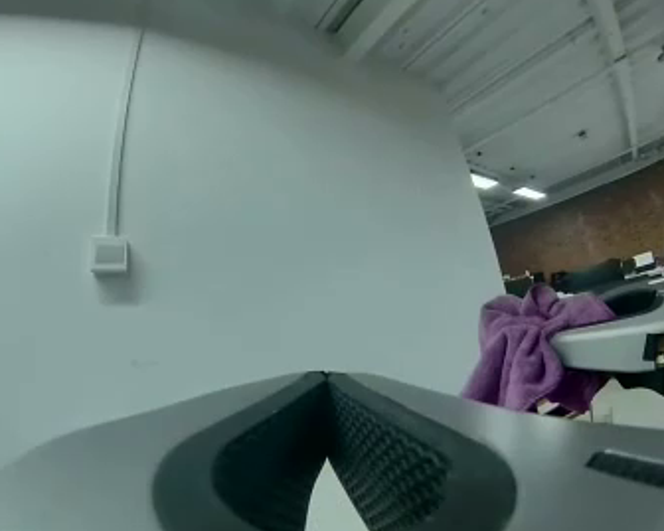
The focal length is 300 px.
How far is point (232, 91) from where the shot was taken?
91.9 cm

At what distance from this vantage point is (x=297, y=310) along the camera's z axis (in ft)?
2.887

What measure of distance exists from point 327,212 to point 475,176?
2.488m

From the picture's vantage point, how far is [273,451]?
84 mm

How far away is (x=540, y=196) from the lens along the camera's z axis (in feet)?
14.444

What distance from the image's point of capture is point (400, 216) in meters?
1.276

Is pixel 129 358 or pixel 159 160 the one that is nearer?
pixel 129 358

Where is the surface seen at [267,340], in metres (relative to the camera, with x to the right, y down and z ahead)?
(-0.175, 0.208, 0.806)

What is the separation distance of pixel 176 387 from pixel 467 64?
94.62 inches

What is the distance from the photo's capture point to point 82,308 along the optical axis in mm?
562

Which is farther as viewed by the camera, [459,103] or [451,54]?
[459,103]

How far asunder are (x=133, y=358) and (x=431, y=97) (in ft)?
7.325

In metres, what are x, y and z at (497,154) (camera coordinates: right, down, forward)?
(2.051, -1.323, 3.230)

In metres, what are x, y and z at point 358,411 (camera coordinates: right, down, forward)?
(0.008, 0.046, 0.091)

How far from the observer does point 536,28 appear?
1.370 m

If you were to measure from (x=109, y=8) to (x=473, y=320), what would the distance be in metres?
2.074

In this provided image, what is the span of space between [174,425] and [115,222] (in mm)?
767

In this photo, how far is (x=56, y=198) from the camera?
561 millimetres

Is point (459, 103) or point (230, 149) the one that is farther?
point (459, 103)

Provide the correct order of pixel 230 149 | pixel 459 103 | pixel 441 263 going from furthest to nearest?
pixel 459 103
pixel 441 263
pixel 230 149

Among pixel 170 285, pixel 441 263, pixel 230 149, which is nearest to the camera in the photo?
pixel 170 285

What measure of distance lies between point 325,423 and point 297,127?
3.689 ft

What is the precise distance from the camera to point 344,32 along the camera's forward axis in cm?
131.1
